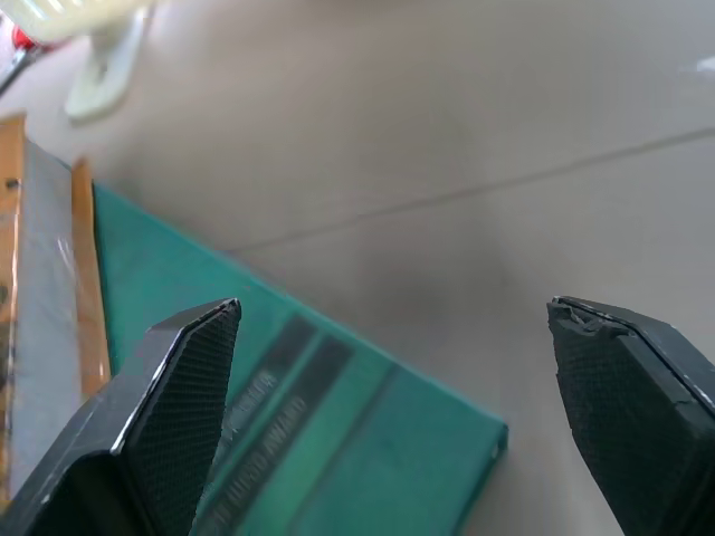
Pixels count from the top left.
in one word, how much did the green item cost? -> unknown
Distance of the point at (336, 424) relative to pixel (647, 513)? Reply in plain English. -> 6.8 cm
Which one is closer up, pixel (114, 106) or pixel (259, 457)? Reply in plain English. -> Pixel (259, 457) is in front.
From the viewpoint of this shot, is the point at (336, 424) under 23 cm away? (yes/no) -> Yes.
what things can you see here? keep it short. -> a green box-like item, a cardboard-edged grey item, a pale plastic item, gripper fingers, a tiled floor
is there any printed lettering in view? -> yes, there's some lettering on dark bands.
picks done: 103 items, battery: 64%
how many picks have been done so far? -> 103 items
